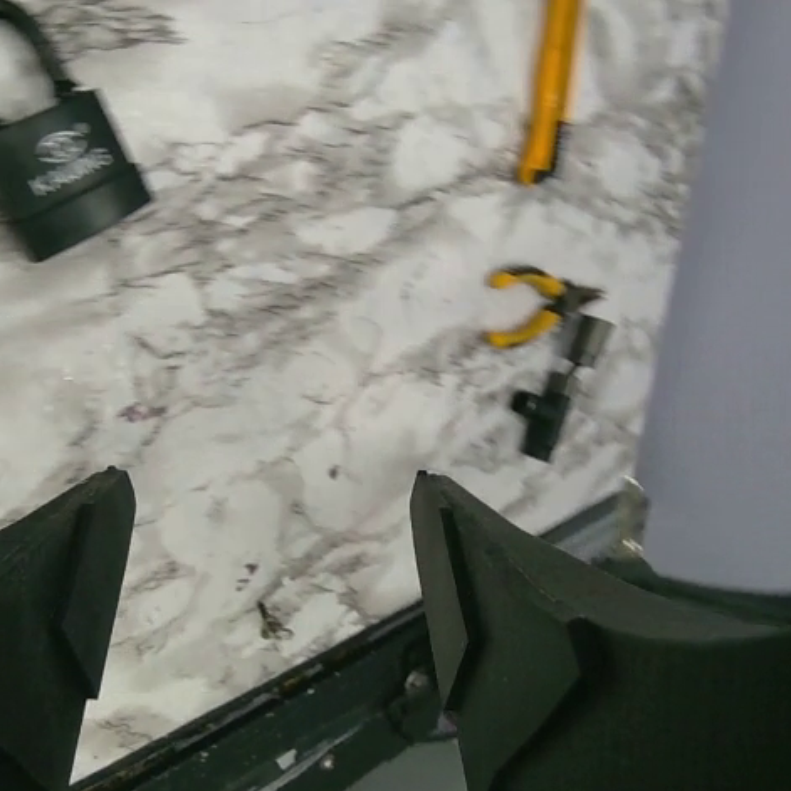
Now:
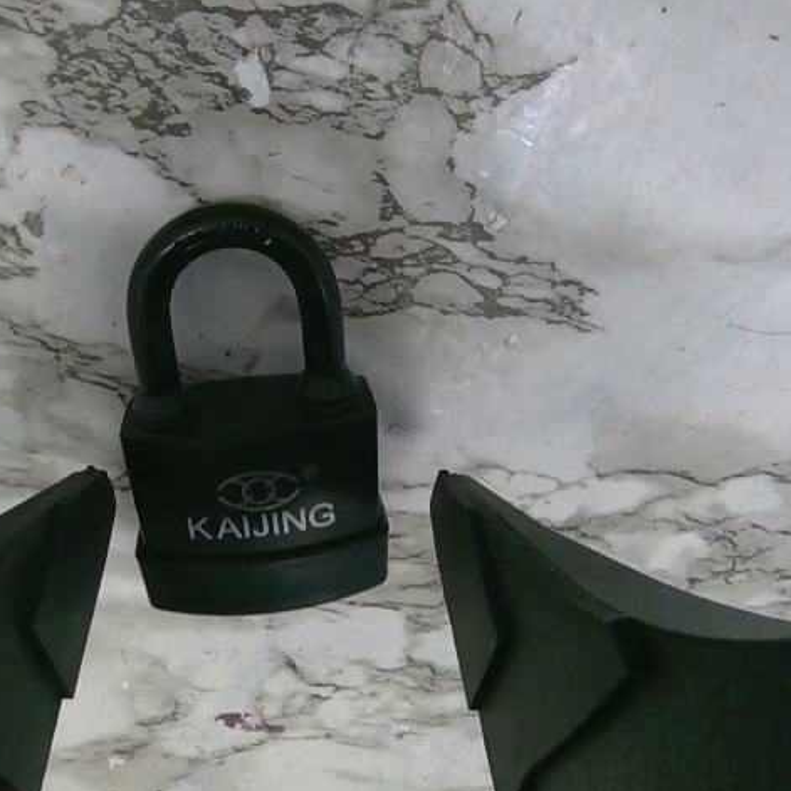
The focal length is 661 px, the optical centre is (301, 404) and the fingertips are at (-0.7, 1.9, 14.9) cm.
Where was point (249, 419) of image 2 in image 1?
[36, 112]
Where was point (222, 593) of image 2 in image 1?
[66, 230]
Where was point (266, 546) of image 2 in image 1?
[80, 186]
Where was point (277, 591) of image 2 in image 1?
[100, 215]
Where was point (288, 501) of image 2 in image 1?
[82, 150]
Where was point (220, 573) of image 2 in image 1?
[64, 212]
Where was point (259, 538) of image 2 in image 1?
[74, 181]
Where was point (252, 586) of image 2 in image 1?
[85, 215]
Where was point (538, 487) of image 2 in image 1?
[208, 151]
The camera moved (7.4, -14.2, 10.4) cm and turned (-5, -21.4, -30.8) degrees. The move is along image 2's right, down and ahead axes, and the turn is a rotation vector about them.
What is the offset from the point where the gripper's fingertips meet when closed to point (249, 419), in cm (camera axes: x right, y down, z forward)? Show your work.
In image 1: (36, 112)
Lens distortion: small
With the camera's turn undone = (36, 112) rotated by (5, 21.4, 30.8) degrees = (480, 20)
Shift in y = 20 − 419 = -399 px
Pixels from centre = 20 − 404 = -384 px
Depth = (focal length × move down − pixels from centre × move ahead) ÷ shift = (661 × (-14.2) − (-384) × 10.4) ÷ (-399) = (-9386.2 − (-3993.6)) ÷ (-399) = -5392.6 ÷ (-399) = 13.5 cm
Right of the camera = (x − centre x) × depth ÷ focal length = (249 − 301) × 13.5 ÷ 661 = -1.1 cm
Down from the camera = (y − centre y) × depth ÷ focal length = (419 − 404) × 13.5 ÷ 661 = 0.3 cm
Offset = (right, down, depth) − fingertips = (-1.1, 0.3, 13.5) − (-0.7, 1.9, 14.9) = (-0.4, -1.6, -1.4) cm
Would closing now pinch that exact spot? no
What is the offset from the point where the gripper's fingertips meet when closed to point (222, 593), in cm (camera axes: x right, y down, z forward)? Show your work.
In image 1: (66, 230)
Lens distortion: small
With the camera's turn undone = (66, 230) rotated by (5, 21.4, 30.8) degrees = (443, 144)
Shift in y = 144 − 593 = -449 px
Pixels from centre = 144 − 404 = -260 px
Depth = (focal length × move down − pixels from centre × move ahead) ÷ shift = (661 × (-14.2) − (-260) × 10.4) ÷ (-449) = (-9386.2 − (-2704)) ÷ (-449) = -6682.2 ÷ (-449) = 14.9 cm
Right of the camera = (x − centre x) × depth ÷ focal length = (222 − 301) × 14.9 ÷ 661 = -1.8 cm
Down from the camera = (y − centre y) × depth ÷ focal length = (593 − 404) × 14.9 ÷ 661 = 4.3 cm
Offset = (right, down, depth) − fingertips = (-1.8, 4.3, 14.9) − (-0.7, 1.9, 14.9) = (-1.1, 2.4, 0.0) cm
Would closing now pinch that exact spot? maybe
